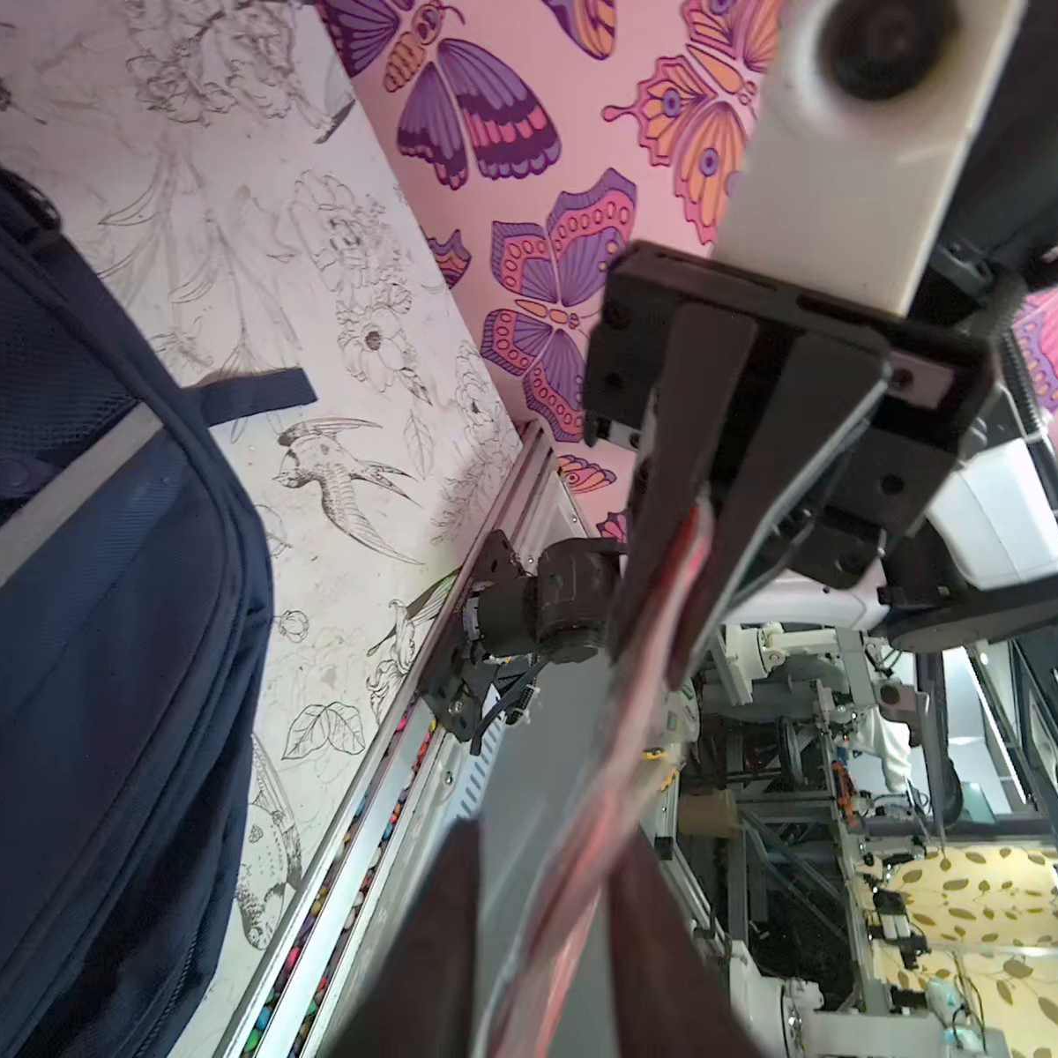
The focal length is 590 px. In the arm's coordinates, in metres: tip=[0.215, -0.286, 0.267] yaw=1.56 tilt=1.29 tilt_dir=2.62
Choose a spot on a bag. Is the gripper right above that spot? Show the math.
Bag: pixel (3, 563)
Where the gripper would land: (538, 859)
Offset right in the image: about -0.038 m
Offset up in the image: about 0.070 m
Image right, in the arm's axes = (cos(yaw), sin(yaw)) = (cos(1.56), sin(1.56)) = (0.011, 1.000)
Image up, in the arm's axes = (-sin(yaw), cos(yaw)) = (-1.000, 0.011)
Move = offset right * image right + offset up * image up = -0.038 * (0.011, 1.000) + 0.070 * (-1.000, 0.011) = (-0.070, -0.037) m
Goal = tip + move = (0.215, -0.286) + (-0.070, -0.037) = (0.145, -0.323) m
Distance to move = sqrt((-0.070)^2 + (-0.037)^2) = 0.079 m
Lined up (within 0.02 m)? 0.079 >= 0.02, so no
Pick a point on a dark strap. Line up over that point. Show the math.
Dark strap: pixel (233, 398)
Where the gripper would land: (538, 859)
Offset right in the image: about 0.059 m, after correcting for the viewing angle (in raw pixels, the point is left of the landing spot)
Offset up in the image: about 0.244 m
Image right, in the arm's axes = (cos(yaw), sin(yaw)) = (cos(1.56), sin(1.56)) = (0.011, 1.000)
Image up, in the arm's axes = (-sin(yaw), cos(yaw)) = (-1.000, 0.011)
Move = offset right * image right + offset up * image up = 0.059 * (0.011, 1.000) + 0.244 * (-1.000, 0.011) = (-0.243, 0.062) m
Goal = tip + move = (0.215, -0.286) + (-0.243, 0.062) = (-0.028, -0.224) m
Distance to move = sqrt((-0.243)^2 + 0.062^2) = 0.251 m
Already lined up (within 0.02 m)? 0.251 >= 0.02, so no
